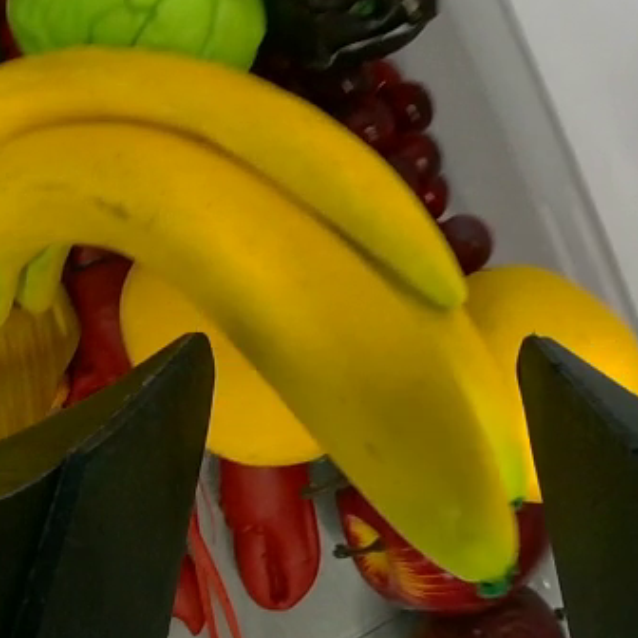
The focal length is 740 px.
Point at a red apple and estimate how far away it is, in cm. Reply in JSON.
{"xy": [397, 570], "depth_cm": 24.5}
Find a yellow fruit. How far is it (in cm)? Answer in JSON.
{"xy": [519, 302], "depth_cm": 21.4}
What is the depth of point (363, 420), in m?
0.15
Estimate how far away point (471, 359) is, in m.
0.18
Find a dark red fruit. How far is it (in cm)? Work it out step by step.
Pixel: (409, 99)
Opposite edges: (399, 83), (425, 129)
Apparent span = sqrt((425 - 399)**2 + (129 - 83)**2) = 53 px
Actual span ~ 1.9 cm
Distance = focal length * actual span / apparent span = 740 * 1.9 / 53 = 26.5 cm
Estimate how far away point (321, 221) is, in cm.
16.3
